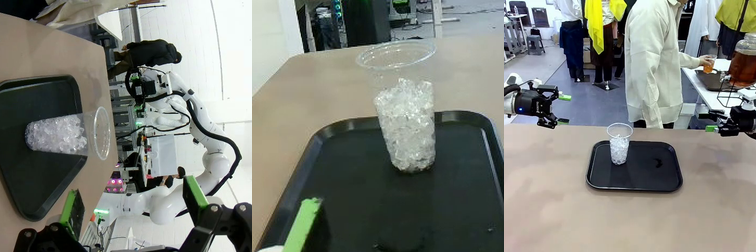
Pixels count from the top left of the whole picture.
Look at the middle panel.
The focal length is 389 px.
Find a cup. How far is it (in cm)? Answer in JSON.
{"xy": [403, 110], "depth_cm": 43.1}
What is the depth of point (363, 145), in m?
0.550
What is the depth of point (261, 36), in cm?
184.4
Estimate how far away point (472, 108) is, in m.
0.620
